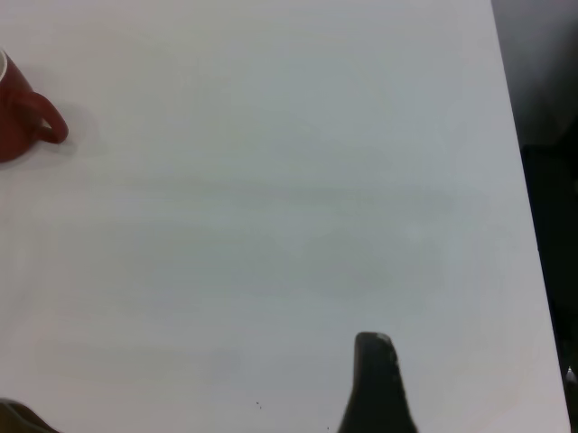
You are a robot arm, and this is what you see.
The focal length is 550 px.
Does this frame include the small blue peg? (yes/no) No.
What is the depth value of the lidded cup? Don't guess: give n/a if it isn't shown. n/a
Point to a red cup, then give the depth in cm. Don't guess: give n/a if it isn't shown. (x=17, y=112), 50.5 centimetres
